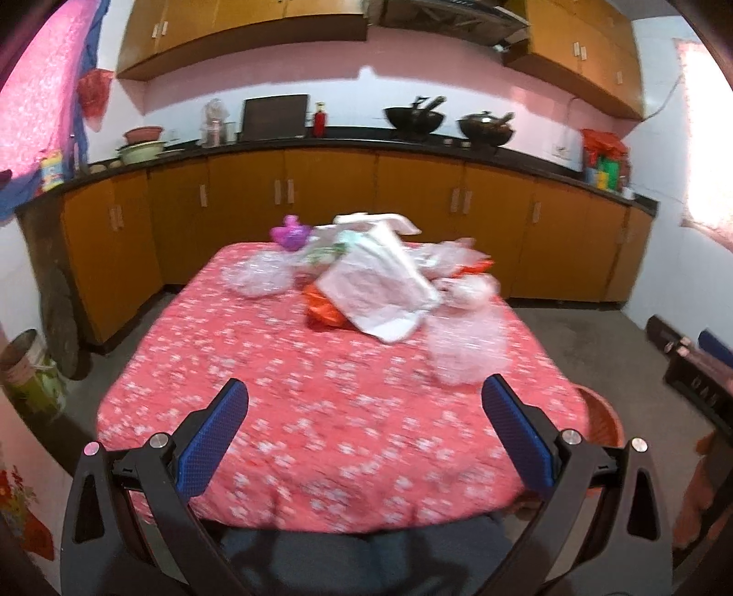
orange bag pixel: (325, 312)
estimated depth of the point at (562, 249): 126.0 cm
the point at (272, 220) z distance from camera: 118.5 cm
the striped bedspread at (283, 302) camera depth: not in frame
